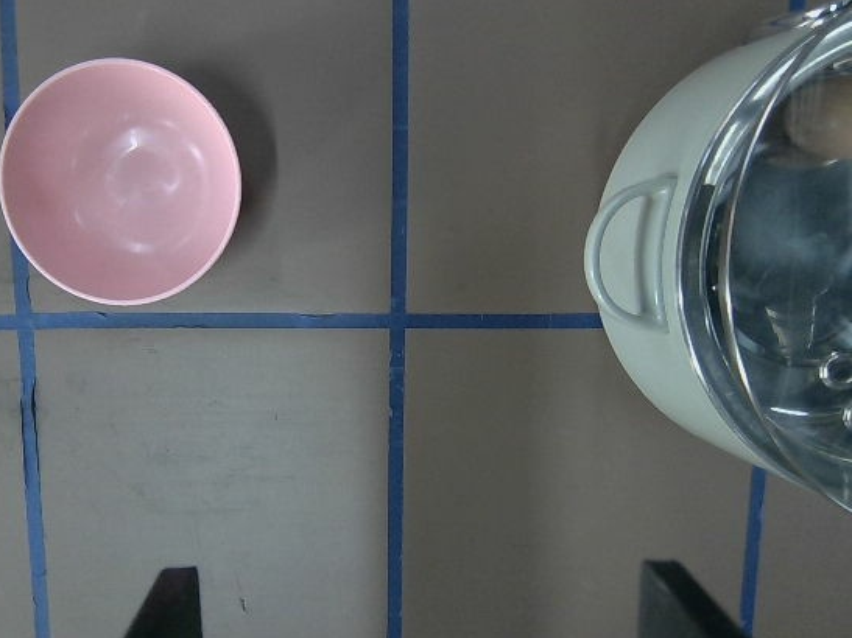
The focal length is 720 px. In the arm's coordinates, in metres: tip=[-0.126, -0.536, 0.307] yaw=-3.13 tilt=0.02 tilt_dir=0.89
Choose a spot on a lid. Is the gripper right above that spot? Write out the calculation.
Lid: at (781, 266)
Going straight down, the gripper lands at: (382, 355)
Offset right in the picture ≈ 0.230 m
Offset up in the picture ≈ 0.057 m
Picture right, in the arm's axes = (cos(yaw), sin(yaw)) = (cos(-3.13), sin(-3.13)) = (-1.000, -0.012)
Picture up, in the arm's axes = (-sin(yaw), cos(yaw)) = (0.012, -1.000)
Move = offset right · picture right + offset up · picture up = 0.230 · (-1.000, -0.012) + 0.057 · (0.012, -1.000) = (-0.229, -0.060) m
Target = tip + move = (-0.126, -0.536) + (-0.229, -0.060) = (-0.355, -0.596) m
Length of the move = √((-0.229)² + (-0.060)²) = 0.237 m
Lined up (within 0.02 m)? 0.237 ≥ 0.02, so no
